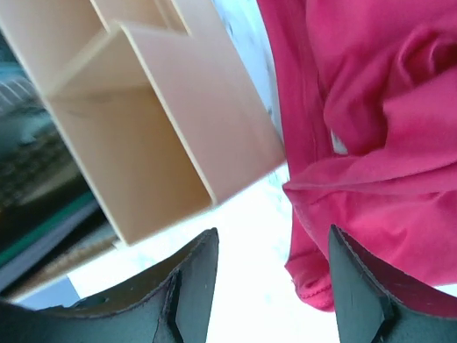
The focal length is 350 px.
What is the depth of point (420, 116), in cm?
14.4
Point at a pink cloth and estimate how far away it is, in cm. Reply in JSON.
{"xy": [427, 73], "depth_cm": 15.2}
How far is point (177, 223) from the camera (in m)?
0.154
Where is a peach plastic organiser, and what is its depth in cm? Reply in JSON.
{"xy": [160, 168], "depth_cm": 20.6}
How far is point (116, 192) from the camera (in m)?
0.174
